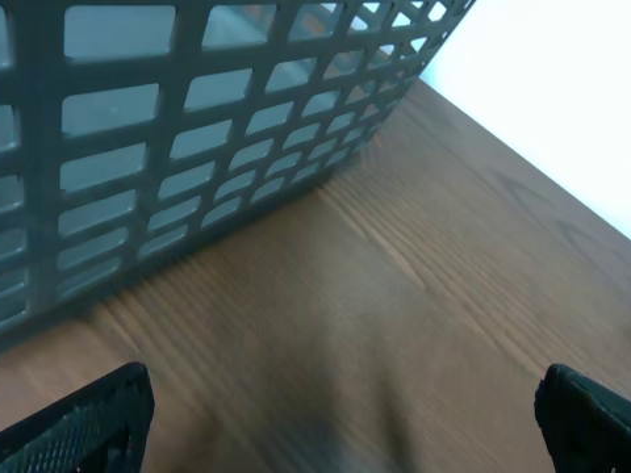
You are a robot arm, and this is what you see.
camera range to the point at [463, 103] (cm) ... 58.6
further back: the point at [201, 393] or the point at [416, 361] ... point at [416, 361]
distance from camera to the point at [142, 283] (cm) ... 24.5
